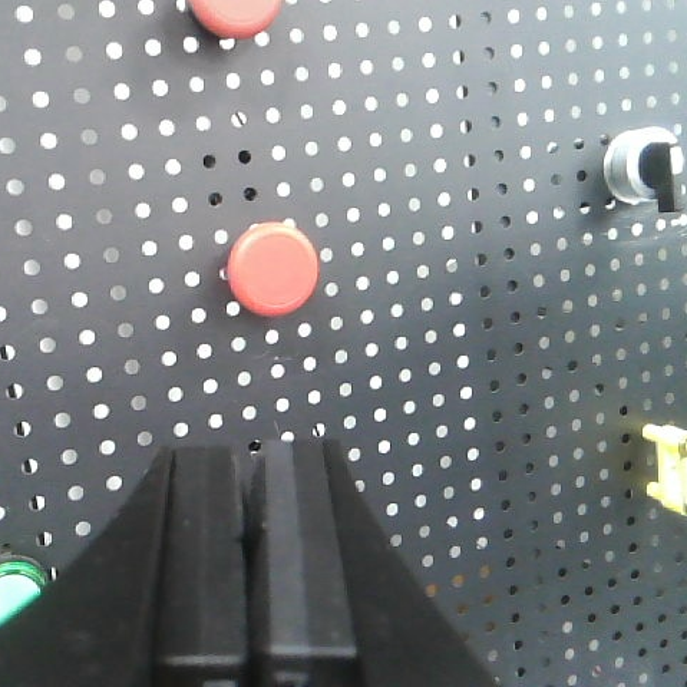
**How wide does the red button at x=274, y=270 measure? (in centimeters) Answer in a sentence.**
From the image, the width of the red button at x=274, y=270 is estimated at 3.8 centimetres.

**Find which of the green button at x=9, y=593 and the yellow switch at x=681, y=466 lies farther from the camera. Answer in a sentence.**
Comparing the yellow switch at x=681, y=466 and the green button at x=9, y=593, the more distant object is the yellow switch.

